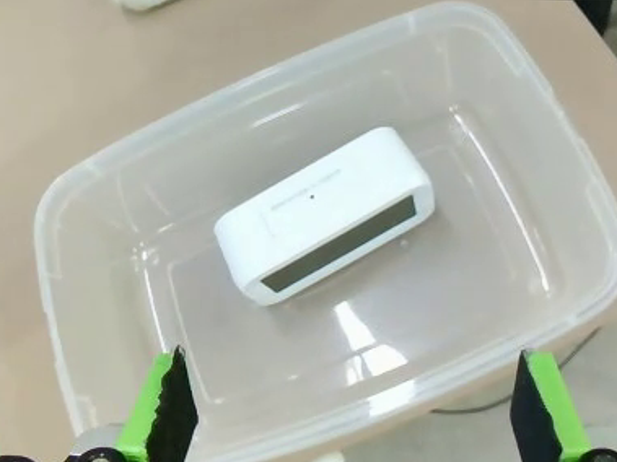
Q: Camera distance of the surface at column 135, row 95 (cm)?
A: The depth is 50.3 cm.
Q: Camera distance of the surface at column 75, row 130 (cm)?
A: The depth is 50.7 cm.
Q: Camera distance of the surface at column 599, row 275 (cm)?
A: The depth is 29.3 cm.
